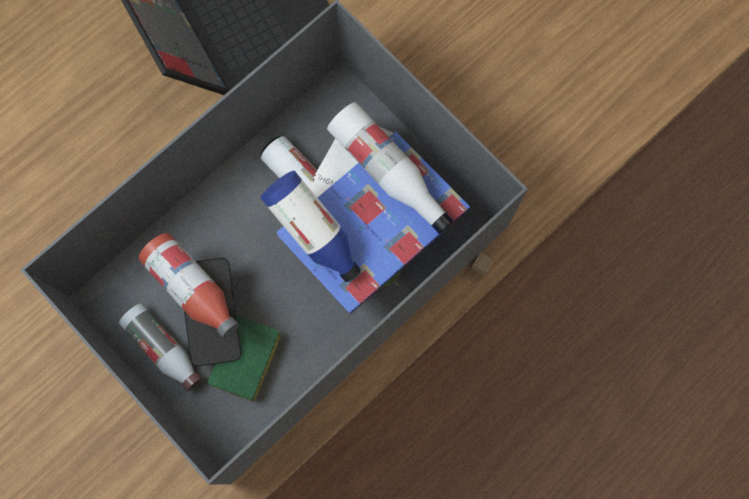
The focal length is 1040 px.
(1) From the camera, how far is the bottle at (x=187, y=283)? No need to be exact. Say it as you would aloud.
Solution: One hundred fifty centimetres.
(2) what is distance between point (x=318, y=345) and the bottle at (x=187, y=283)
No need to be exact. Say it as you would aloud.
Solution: Twenty-five centimetres.
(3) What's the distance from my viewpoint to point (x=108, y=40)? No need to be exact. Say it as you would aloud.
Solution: One hundred seventy-six centimetres.
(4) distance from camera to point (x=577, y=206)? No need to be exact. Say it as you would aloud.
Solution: One hundred sixty-nine centimetres.
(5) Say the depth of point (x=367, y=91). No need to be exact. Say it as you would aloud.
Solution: One hundred seventy-four centimetres.
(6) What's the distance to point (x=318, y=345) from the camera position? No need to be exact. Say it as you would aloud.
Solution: One hundred sixty-four centimetres.
